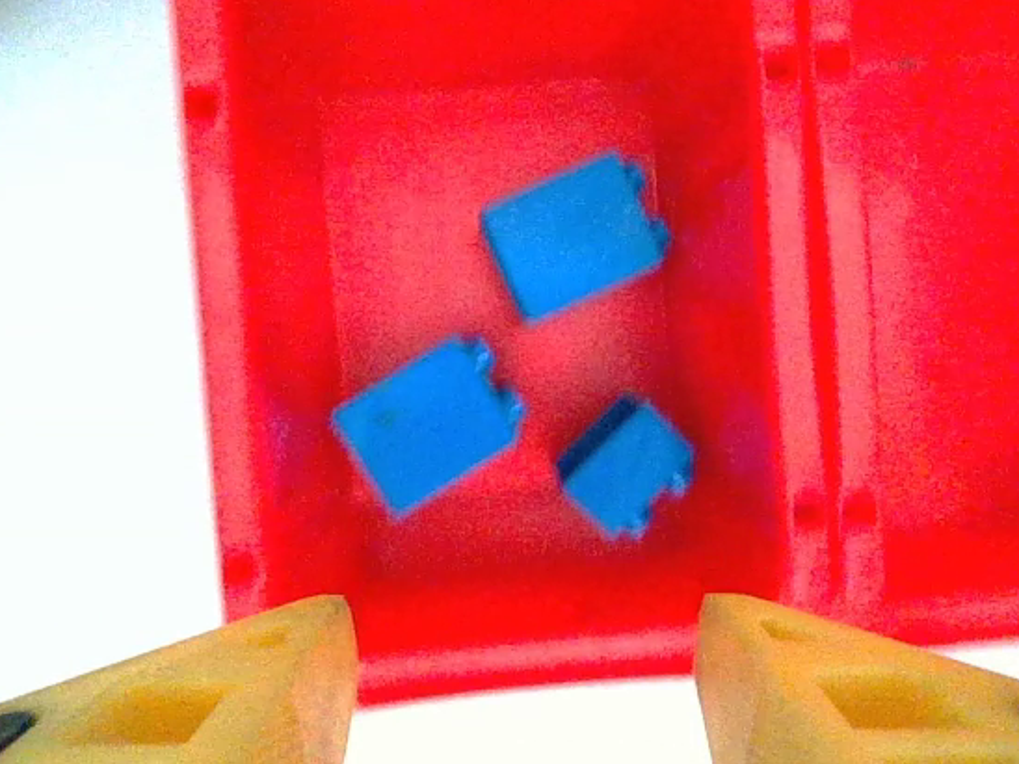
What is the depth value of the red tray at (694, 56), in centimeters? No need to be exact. 17cm
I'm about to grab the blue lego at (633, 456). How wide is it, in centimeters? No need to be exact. 3cm
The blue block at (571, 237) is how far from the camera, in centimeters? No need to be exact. 18cm
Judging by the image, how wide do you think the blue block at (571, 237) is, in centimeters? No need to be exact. 4cm
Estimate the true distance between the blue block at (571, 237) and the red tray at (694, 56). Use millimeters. 51mm
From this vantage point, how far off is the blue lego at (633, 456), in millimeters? 186mm
